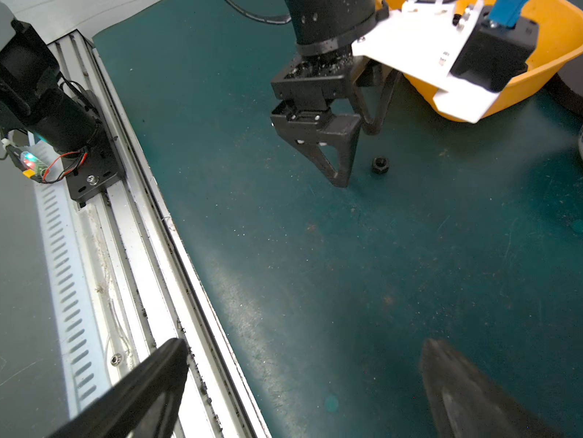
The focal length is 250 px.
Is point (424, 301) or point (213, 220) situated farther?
point (213, 220)

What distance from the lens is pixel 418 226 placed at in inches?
10.13

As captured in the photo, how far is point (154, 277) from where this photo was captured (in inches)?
10.89

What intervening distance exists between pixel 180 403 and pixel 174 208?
25.2cm

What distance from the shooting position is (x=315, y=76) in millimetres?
178

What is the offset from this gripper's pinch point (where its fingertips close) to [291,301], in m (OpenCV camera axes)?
(-0.002, 0.027, 0.151)

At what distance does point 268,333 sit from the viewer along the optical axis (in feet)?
0.781

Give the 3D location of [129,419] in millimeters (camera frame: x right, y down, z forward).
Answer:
(-45, 52, 70)

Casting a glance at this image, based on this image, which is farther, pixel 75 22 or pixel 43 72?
pixel 75 22

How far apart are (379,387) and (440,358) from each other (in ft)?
0.497

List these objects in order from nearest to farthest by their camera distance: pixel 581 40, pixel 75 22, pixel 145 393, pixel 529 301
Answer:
pixel 145 393 → pixel 529 301 → pixel 581 40 → pixel 75 22

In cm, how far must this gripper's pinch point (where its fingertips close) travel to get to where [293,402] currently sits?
15.3

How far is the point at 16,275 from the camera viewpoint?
0.300 metres

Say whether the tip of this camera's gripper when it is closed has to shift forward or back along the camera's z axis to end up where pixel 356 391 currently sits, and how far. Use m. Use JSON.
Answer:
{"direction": "forward", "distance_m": 0.113}

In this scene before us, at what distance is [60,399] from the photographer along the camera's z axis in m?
0.239

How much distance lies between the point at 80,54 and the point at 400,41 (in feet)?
1.962

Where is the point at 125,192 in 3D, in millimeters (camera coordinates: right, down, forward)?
(-218, -32, 329)

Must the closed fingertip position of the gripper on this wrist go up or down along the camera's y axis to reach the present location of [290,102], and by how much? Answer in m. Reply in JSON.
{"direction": "up", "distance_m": 0.142}

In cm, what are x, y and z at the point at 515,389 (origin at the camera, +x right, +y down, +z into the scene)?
(18.0, 12.7, 19.4)

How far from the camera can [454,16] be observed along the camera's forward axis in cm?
15.1

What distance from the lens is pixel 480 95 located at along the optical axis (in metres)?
0.150

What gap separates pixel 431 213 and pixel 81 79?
59.2 cm

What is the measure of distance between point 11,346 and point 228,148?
0.305 meters

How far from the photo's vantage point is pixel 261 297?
9.93 inches

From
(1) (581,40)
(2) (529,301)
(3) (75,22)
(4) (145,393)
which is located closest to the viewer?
(4) (145,393)

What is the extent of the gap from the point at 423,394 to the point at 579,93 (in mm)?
349

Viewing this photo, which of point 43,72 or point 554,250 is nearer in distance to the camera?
point 554,250
